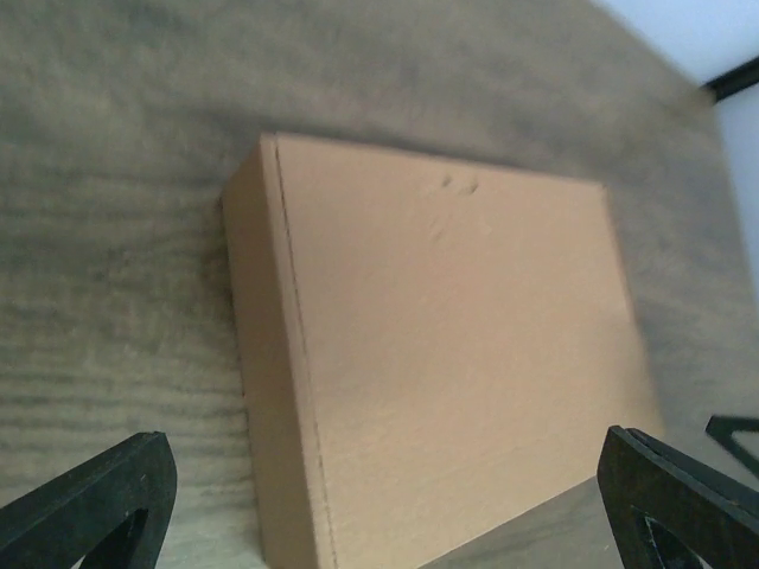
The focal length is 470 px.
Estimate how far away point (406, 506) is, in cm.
18.7
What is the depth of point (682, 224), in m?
0.556
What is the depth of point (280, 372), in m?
0.182
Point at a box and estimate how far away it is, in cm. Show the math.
Location: (441, 349)
Endpoints: (422, 156), (468, 541)
Size in pixels = sqrt((468 - 422)^2 + (541 - 156)^2) = 388 px
True size ≈ 18.2 cm
Distance = focal length * true size / size in pixels = 470 * 18.2 / 388 = 22.0 cm
